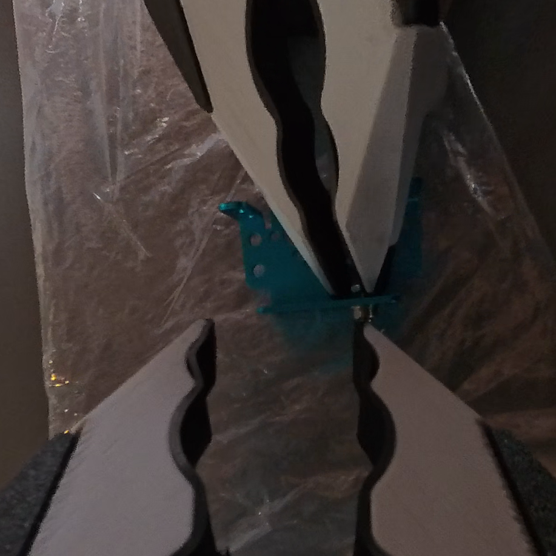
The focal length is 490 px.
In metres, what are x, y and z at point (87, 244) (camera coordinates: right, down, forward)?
(-0.074, -0.009, 0.198)

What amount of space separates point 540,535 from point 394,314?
0.095m

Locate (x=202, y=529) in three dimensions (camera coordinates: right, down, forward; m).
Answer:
(-0.011, 0.038, 0.067)

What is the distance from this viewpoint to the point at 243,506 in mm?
140

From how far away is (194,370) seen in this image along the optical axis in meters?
0.110

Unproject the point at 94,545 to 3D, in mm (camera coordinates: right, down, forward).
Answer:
(-27, 39, 65)

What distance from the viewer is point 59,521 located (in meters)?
0.069

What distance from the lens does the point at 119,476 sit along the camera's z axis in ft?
0.255

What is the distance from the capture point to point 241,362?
162 mm

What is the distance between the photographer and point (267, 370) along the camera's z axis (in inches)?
6.23

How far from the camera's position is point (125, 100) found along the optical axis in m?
0.225

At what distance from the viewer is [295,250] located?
165 millimetres

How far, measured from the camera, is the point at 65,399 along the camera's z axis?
0.171 m
